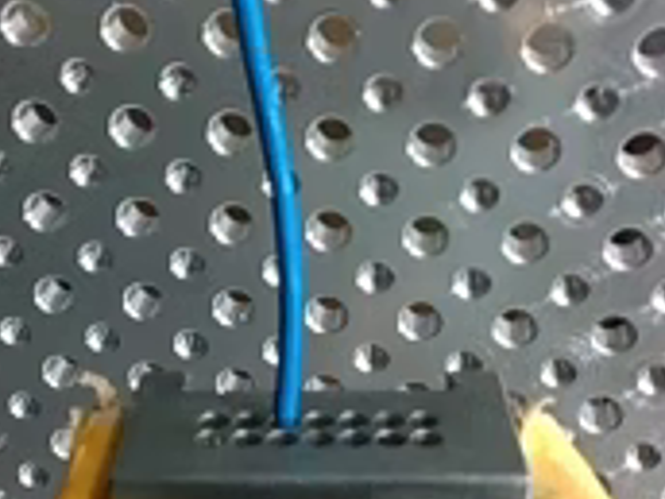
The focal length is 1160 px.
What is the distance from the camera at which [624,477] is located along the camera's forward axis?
26.0cm

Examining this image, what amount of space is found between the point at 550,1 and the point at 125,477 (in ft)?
0.432

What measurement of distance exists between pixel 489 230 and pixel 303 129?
0.140ft

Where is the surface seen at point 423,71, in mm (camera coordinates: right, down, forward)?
(17, -34, 224)

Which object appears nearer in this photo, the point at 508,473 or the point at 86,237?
the point at 508,473

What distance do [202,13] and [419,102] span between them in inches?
1.76

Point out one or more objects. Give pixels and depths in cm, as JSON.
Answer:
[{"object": "connector", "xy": [318, 469], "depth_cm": 12.0}]

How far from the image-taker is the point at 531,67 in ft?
0.726

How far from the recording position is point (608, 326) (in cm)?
24.8

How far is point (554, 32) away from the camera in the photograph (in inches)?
8.59

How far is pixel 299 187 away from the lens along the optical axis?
238 millimetres

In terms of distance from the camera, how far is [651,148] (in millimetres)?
229

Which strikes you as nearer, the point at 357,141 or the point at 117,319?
the point at 357,141

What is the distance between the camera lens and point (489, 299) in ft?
0.800

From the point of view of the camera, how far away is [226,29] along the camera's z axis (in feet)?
0.739

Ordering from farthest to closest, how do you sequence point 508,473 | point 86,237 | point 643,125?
point 86,237
point 643,125
point 508,473

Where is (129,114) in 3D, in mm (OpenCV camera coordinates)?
(-41, -27, 236)

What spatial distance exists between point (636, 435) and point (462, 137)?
3.12 inches
